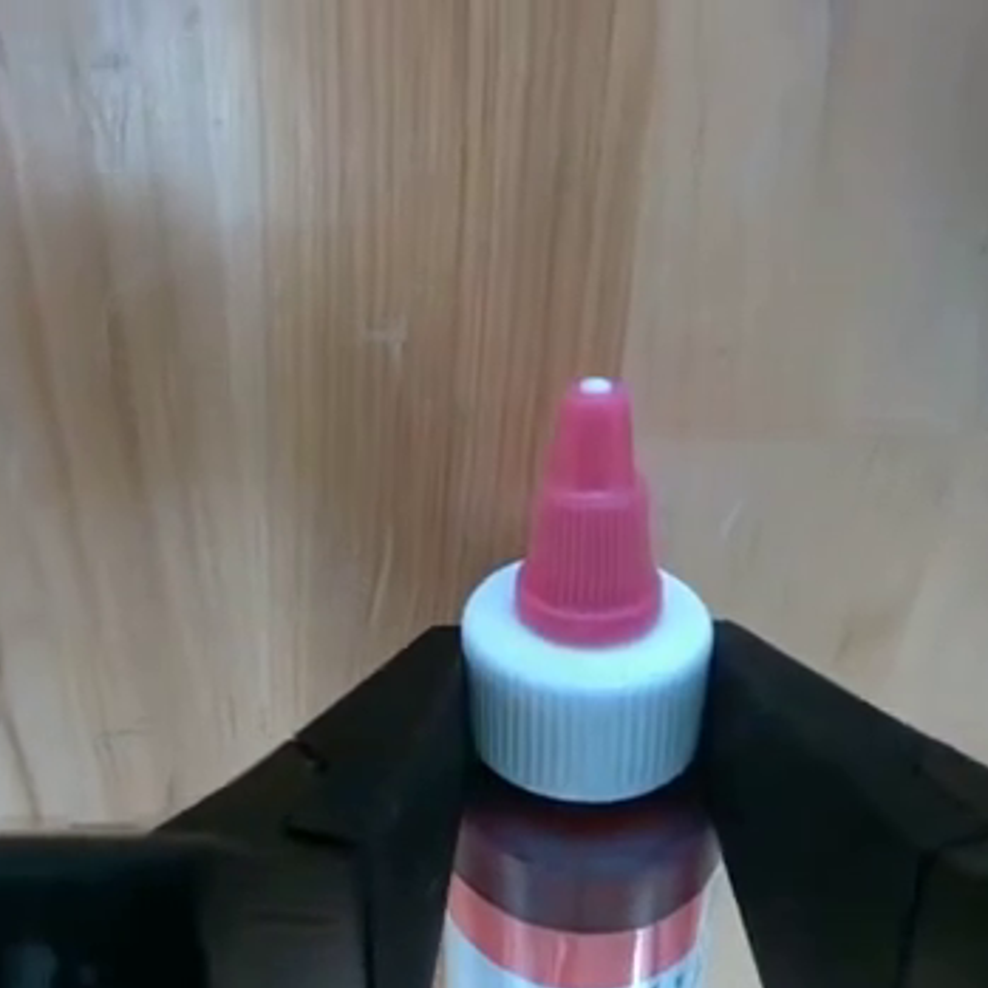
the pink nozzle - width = 1 centimetre
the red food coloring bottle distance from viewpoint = 9 centimetres
